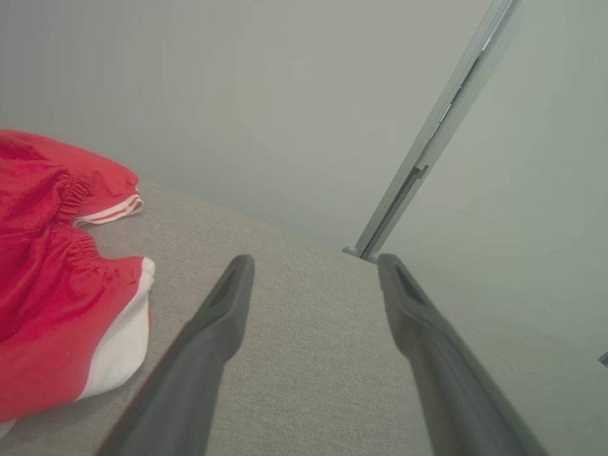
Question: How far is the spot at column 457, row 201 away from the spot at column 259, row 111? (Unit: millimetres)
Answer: 518 mm

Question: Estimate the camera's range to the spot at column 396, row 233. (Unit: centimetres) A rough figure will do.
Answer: 80 cm

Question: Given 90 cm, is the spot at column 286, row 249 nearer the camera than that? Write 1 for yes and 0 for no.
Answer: 1

